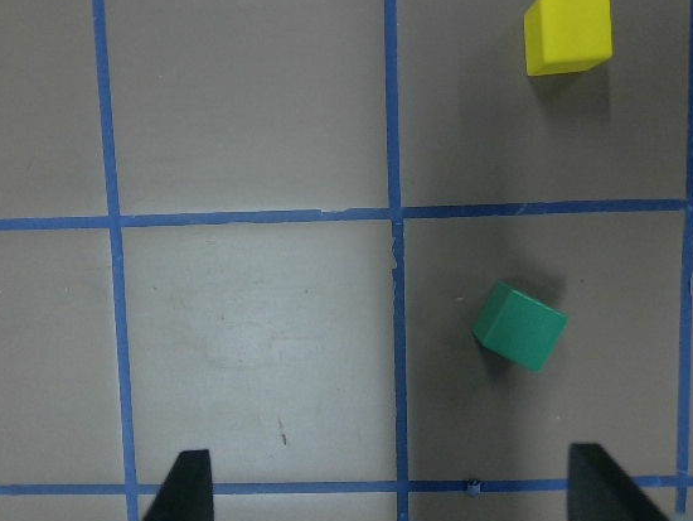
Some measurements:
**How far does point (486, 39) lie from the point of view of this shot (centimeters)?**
47.1 cm

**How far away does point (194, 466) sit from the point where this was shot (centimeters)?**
13.6 cm

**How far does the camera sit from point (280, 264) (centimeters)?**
49.7 cm

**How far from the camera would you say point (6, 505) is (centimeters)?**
52.7 cm

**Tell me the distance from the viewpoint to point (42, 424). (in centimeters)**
51.8 cm

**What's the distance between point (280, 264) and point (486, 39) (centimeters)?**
25.0 cm

